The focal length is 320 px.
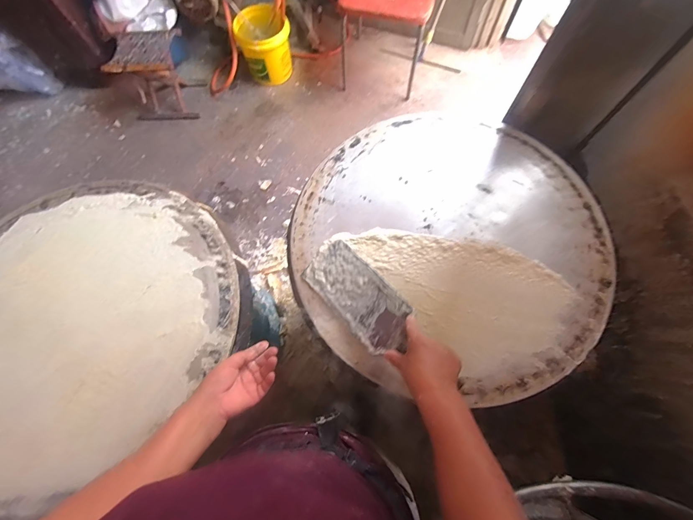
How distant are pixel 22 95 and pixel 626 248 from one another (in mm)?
2789

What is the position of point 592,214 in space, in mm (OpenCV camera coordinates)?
(514, -95, 675)

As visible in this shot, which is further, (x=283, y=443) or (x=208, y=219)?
(x=208, y=219)

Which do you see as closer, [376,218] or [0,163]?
[376,218]

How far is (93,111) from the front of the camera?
1.800 m

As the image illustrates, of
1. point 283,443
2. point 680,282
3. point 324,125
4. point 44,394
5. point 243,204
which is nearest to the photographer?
point 283,443

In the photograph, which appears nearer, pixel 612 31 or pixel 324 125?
pixel 612 31

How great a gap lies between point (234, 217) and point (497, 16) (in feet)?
5.757

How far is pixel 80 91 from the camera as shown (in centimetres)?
181.8

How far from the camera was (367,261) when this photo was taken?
0.639 m

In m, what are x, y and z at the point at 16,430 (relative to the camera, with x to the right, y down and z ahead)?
(-0.577, 0.299, 0.566)

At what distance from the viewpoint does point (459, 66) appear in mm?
1843

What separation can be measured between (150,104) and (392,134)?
1608 millimetres

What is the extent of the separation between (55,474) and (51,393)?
0.439ft

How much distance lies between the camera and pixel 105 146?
1683 mm

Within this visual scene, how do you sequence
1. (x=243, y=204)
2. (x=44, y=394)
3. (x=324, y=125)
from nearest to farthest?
(x=44, y=394), (x=243, y=204), (x=324, y=125)

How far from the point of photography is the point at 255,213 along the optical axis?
1539 mm

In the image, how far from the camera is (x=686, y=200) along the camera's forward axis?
688 millimetres

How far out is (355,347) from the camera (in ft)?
1.924

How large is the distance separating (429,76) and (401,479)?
1.956 meters

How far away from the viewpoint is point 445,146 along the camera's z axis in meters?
0.735

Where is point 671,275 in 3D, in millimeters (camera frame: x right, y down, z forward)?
(739, 35, 736)

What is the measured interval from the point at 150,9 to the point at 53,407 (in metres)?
1.862
